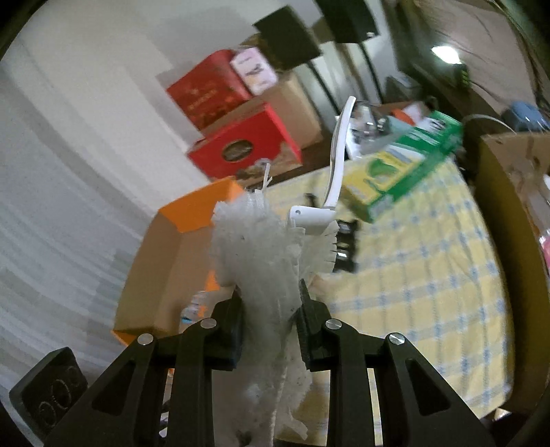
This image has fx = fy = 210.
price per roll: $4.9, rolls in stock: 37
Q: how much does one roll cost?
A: $4.9 per roll
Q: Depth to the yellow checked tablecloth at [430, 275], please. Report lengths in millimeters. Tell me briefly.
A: 182 mm or so.
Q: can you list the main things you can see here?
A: there's a gripper holding crumpled clear plastic, an orange-edged cardboard box, some red boxes, a long green box and a checked tablecloth.
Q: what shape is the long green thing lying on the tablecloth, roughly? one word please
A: rectangular
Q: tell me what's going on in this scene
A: a black gripper is reaching over a cluttered table and seems to be holding a piece of crumpled, see-through plastic. the table has a checked cloth on it, with red, green and cardboard boxes around. a pale curtain hangs on the left.
